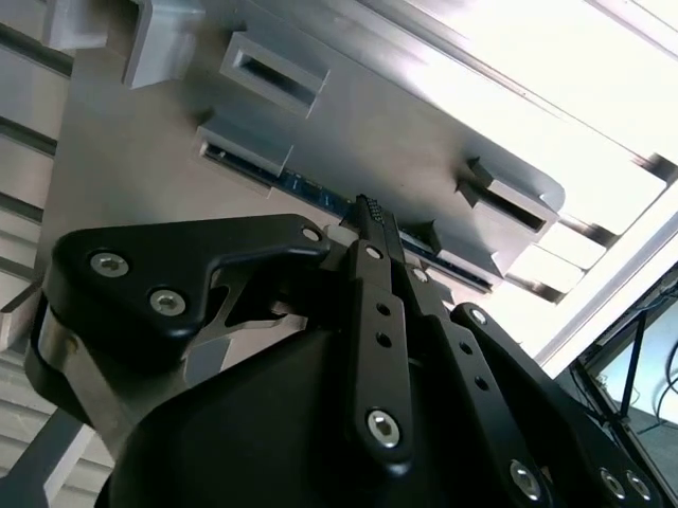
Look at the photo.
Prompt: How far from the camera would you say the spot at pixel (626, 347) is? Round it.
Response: approx. 112 centimetres

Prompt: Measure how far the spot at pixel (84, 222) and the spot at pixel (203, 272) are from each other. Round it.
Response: approx. 16 centimetres

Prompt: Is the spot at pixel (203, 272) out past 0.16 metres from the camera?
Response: no

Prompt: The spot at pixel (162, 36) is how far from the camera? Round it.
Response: approx. 14 centimetres

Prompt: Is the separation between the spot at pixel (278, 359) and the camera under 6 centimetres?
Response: no

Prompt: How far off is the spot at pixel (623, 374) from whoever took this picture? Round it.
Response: approx. 117 centimetres

